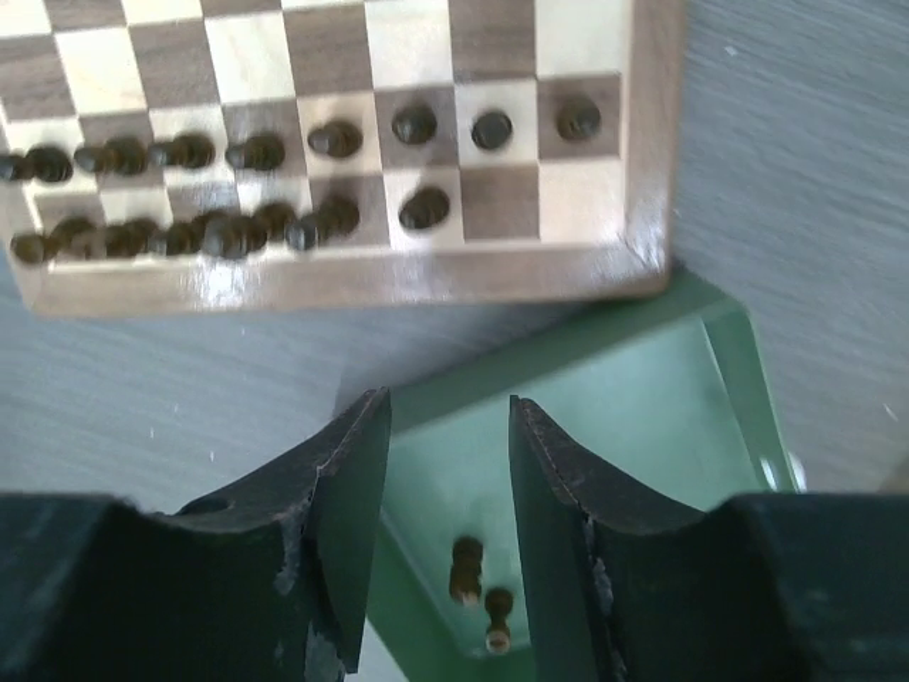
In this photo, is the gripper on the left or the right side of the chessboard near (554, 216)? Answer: Left
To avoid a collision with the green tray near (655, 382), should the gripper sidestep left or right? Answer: Left
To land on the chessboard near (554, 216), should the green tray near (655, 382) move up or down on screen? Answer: Up
